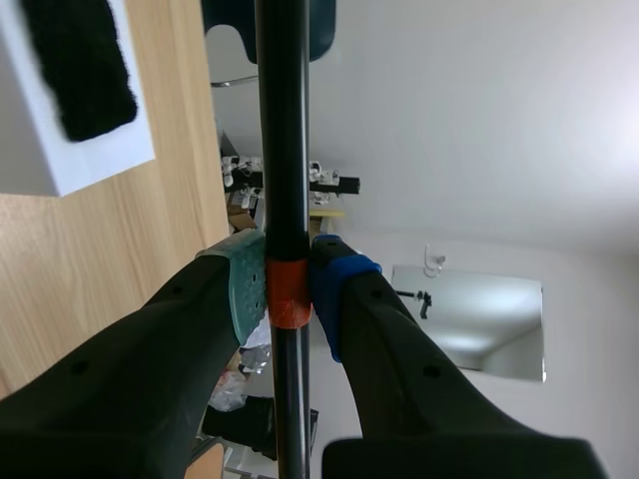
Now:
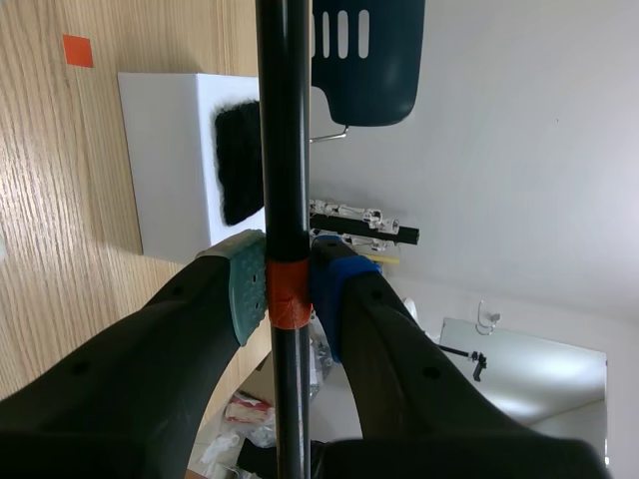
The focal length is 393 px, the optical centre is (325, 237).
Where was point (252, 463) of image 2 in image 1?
[216, 428]
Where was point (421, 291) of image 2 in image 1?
[369, 241]
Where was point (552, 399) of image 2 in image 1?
[497, 332]
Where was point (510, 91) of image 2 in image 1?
[436, 23]
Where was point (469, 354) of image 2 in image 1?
[415, 294]
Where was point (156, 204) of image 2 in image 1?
out of view
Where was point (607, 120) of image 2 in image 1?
[530, 49]
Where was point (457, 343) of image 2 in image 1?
[407, 289]
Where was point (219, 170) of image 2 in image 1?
[42, 68]
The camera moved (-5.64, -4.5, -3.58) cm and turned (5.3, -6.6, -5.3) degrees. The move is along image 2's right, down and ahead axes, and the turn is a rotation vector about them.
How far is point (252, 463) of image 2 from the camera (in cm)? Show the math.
Same point in image 1: (216, 428)
Lens distortion: small
Corrected for the turn = (216, 428) rotated by (-5.3, 6.6, 5.3) degrees = (240, 460)
Parallax in x = 240 − 252 = -12 px
Pixels from centre = 240 − 325 = -85 px
Depth = (focal length × move right − pixels from centre × move ahead) / parallax = (393 × (-5.64) − (-85) × (-3.58)) / (-12) = (-2216.52 − 304.3) / (-12) = -2520.82 / (-12) = 210.1 cm
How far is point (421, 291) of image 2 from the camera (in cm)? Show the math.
Same point in image 1: (369, 241)
Lens distortion: small
Corrected for the turn = (369, 241) rotated by (-5.3, 6.6, 5.3) degrees = (414, 284)
Parallax in x = 414 − 421 = -7 px, too small to triangulate
Depth by eye ≈ 258.0 cm
